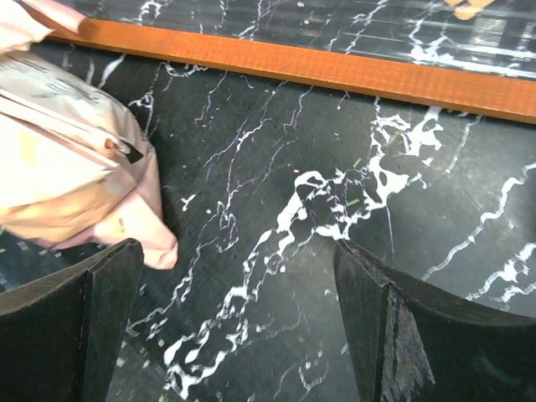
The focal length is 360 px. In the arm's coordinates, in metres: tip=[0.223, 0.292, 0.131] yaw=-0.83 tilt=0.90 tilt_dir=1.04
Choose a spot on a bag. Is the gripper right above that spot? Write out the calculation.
Bag: pixel (57, 130)
Going straight down, the gripper lands at: (300, 224)
Offset right in the image ≈ -0.072 m
Offset up in the image ≈ 0.050 m
Image right, in the arm's axes = (cos(yaw), sin(yaw)) = (cos(-0.83), sin(-0.83)) = (0.675, -0.738)
Image up, in the arm's axes = (-sin(yaw), cos(yaw)) = (0.738, 0.675)
Move = offset right × image right + offset up × image up = -0.072 × (0.675, -0.738) + 0.050 × (0.738, 0.675) = (-0.012, 0.087) m
New position = tip + move = (0.223, 0.292) + (-0.012, 0.087) = (0.211, 0.379) m
Length of the move = √((-0.012)² + 0.087²) = 0.088 m
Lined up (within 0.02 m)? 0.088 ≥ 0.02, so no
